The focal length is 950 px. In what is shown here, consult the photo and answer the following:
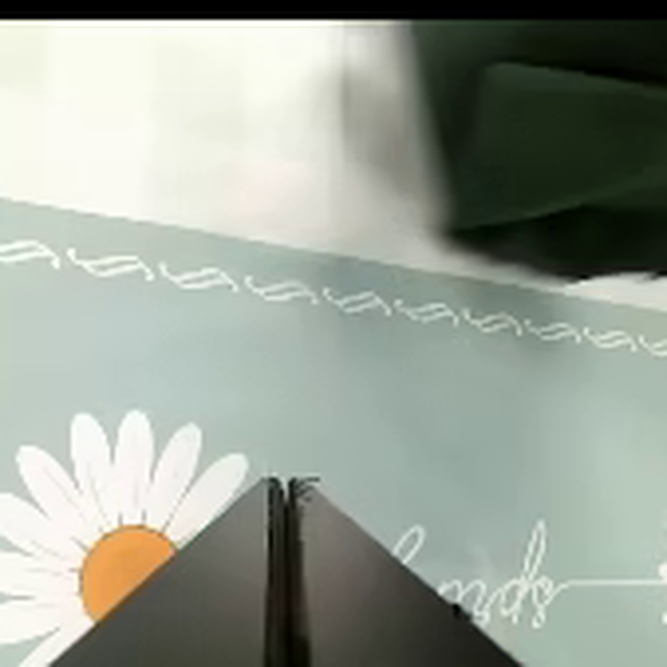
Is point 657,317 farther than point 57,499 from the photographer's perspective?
Yes

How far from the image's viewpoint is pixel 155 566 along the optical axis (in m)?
0.332

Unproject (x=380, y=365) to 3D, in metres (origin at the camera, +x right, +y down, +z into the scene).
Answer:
(0.020, 0.013, 0.395)

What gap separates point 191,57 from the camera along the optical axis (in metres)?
0.377

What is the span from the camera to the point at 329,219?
39.6 cm

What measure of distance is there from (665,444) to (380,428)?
0.534ft

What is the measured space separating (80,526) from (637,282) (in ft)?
0.980

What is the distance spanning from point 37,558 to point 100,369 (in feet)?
0.226

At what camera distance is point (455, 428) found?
1.337 ft

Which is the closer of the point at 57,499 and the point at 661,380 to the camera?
the point at 57,499

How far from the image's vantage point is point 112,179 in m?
0.352

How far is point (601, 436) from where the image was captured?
0.448 m

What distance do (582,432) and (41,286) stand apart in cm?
25.2

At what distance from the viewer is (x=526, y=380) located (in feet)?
1.416

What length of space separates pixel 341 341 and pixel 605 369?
0.145 m

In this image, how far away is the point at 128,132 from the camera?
358 mm

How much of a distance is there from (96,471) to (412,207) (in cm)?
18.0

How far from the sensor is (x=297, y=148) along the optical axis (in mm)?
394

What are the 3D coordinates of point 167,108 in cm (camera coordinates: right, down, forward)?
(-6.4, -8.7, 36.8)

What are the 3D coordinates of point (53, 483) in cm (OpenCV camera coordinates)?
(-9.6, 5.1, 32.0)
